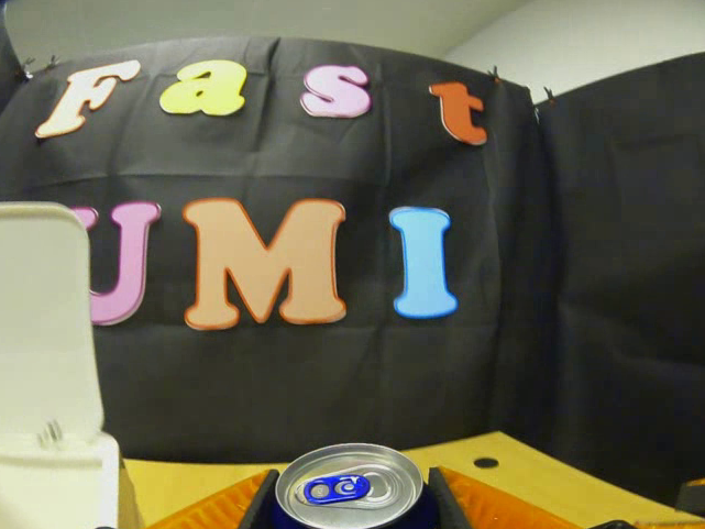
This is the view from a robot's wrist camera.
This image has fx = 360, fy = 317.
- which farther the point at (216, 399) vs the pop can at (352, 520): point at (216, 399)
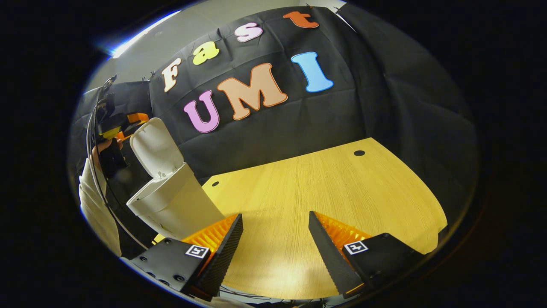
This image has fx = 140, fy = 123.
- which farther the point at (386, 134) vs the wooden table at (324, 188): point at (386, 134)
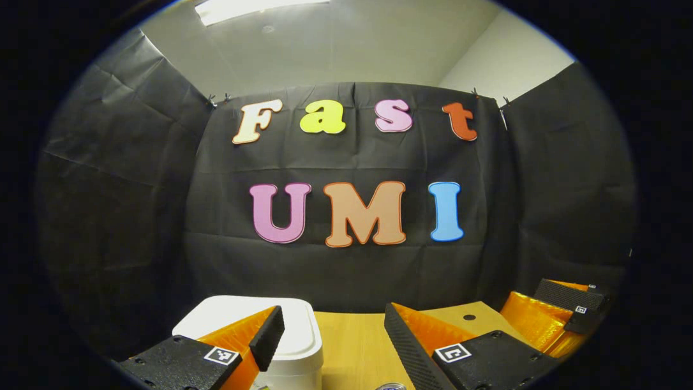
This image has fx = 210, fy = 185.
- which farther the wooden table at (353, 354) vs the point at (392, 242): point at (392, 242)
